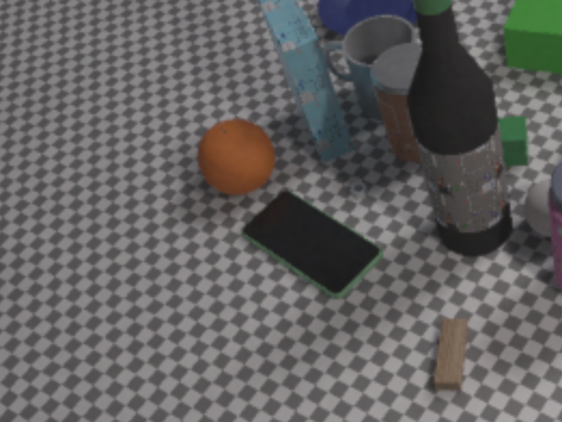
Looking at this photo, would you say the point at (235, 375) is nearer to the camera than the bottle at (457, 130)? No
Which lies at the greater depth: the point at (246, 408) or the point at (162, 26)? point at (162, 26)
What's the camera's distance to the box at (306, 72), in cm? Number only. 97.3
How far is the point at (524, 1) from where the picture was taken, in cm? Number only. 106.0
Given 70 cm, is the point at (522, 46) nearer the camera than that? No
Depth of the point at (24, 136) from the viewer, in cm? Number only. 123.1
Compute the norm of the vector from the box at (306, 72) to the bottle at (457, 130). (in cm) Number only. 22.5
